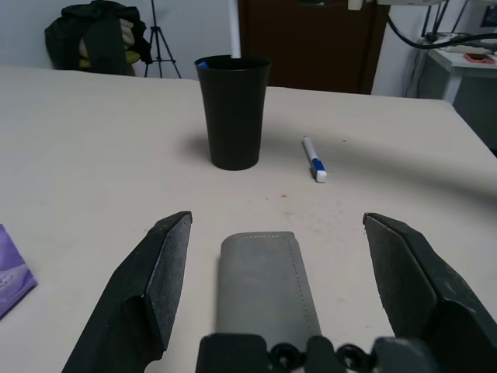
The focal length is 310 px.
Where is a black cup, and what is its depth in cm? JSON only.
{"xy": [234, 83], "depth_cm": 29.4}
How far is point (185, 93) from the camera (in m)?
0.633
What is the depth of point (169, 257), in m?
0.096
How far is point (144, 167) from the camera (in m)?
0.367
